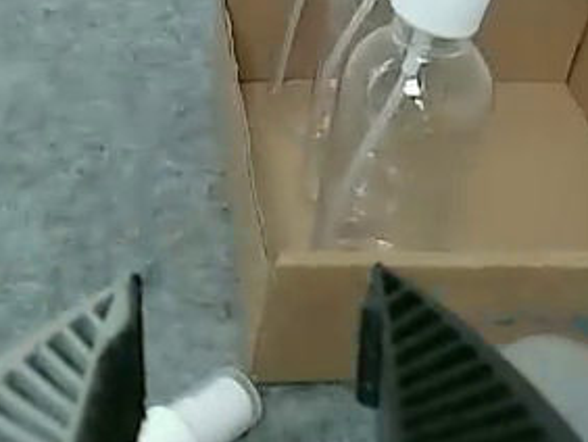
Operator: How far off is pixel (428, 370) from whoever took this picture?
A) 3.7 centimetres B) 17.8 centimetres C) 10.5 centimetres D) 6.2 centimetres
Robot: C
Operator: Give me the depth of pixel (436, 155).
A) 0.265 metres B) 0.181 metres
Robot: A
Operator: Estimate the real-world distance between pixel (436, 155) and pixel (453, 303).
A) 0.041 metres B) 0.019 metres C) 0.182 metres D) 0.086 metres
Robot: A
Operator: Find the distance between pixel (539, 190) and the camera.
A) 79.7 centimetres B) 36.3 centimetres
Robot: B
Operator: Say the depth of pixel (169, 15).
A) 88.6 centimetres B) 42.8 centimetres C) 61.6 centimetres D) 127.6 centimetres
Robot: B
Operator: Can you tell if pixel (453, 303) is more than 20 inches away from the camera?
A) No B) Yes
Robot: A
